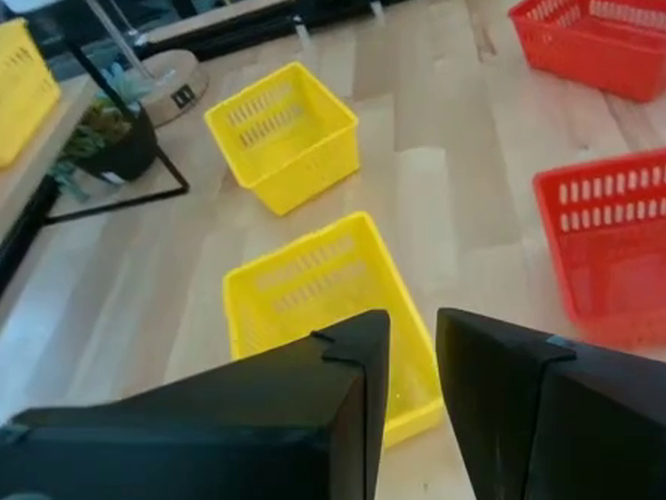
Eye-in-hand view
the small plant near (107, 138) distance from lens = 55.1 cm
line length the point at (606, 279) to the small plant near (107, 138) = 51.4 cm
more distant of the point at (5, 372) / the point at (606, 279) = The point at (5, 372)
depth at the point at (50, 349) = 45.8 cm
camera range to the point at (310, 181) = 45.1 cm
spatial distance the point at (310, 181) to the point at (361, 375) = 40.0 cm
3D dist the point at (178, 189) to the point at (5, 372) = 24.2 cm
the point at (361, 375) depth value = 6.0 cm
